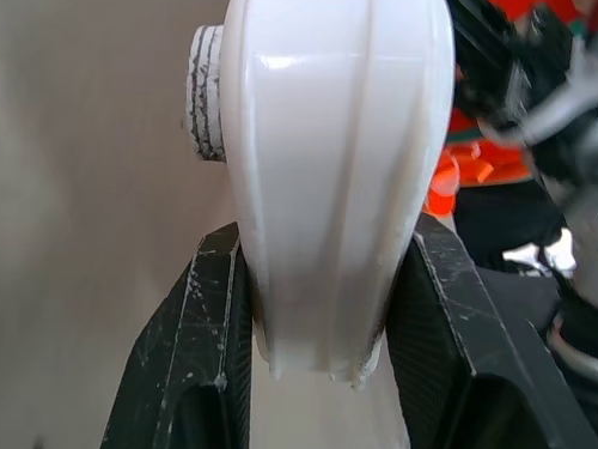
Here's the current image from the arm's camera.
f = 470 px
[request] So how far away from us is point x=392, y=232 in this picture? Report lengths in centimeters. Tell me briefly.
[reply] Seen from the camera, point x=392, y=232 lies at a depth of 6.4cm.
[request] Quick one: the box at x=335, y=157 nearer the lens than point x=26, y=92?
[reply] yes
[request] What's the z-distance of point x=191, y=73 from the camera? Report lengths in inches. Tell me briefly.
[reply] Measured from the camera, point x=191, y=73 is 2.6in away.
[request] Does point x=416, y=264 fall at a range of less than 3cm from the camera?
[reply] no
